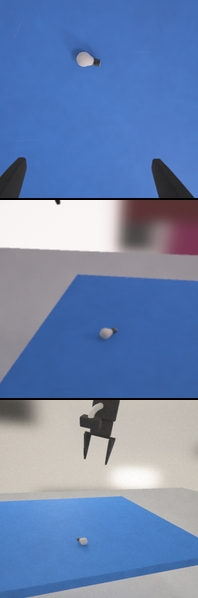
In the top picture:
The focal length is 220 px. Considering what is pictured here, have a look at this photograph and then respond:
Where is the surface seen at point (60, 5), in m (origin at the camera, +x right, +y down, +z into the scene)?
(-0.062, -0.152, 0.351)

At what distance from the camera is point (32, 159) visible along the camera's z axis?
48.3 centimetres

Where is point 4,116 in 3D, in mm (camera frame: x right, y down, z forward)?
(-184, 35, 418)

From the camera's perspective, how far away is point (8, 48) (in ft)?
1.188

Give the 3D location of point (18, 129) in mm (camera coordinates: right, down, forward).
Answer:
(-164, 61, 438)

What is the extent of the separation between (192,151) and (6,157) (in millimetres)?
471

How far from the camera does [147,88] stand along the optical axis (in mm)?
470

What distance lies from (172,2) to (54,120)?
31.6cm

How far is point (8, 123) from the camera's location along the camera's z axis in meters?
0.427

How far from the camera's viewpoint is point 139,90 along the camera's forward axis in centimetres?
46.8

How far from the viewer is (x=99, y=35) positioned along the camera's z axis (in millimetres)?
390

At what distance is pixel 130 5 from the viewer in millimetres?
380

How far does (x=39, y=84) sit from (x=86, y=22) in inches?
5.49

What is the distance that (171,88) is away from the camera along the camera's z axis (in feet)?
1.591

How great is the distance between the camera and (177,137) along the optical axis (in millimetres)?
561

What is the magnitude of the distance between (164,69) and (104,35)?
15.1 centimetres

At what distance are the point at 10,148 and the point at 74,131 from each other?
0.454ft
